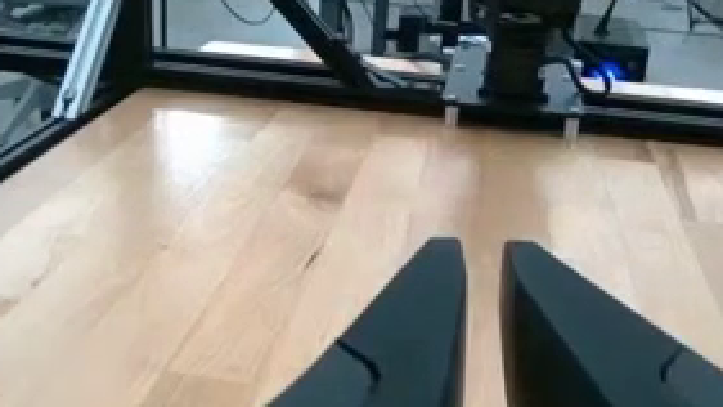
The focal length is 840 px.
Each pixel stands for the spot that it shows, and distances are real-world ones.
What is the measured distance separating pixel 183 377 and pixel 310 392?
344mm

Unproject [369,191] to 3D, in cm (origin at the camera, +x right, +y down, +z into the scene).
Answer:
(0.7, -0.9, 60.2)

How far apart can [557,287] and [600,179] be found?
1.907ft

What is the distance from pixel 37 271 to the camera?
18.85 inches

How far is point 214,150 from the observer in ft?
2.168

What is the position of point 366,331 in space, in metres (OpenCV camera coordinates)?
(0.001, 0.012, 0.079)

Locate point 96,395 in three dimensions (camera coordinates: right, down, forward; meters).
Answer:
(-0.116, 0.084, 0.382)

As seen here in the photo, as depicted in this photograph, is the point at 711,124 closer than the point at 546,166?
No

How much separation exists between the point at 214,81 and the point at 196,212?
10.65 inches

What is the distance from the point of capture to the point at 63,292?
18.11 inches

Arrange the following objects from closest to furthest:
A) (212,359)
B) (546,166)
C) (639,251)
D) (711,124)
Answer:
(212,359)
(639,251)
(546,166)
(711,124)

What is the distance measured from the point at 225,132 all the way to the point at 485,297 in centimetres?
31.1

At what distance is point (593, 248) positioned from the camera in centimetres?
53.7

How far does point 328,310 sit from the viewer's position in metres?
0.455

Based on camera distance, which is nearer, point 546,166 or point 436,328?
point 436,328

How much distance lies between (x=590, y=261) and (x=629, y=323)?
45.9cm

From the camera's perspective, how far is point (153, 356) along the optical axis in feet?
1.345

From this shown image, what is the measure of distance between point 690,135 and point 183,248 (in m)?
0.471

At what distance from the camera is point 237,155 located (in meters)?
0.652

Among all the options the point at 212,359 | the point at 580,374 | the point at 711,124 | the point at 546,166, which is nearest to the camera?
the point at 580,374

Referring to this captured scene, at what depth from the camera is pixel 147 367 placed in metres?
0.403

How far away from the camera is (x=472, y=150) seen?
27.16 inches

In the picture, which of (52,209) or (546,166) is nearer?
(52,209)
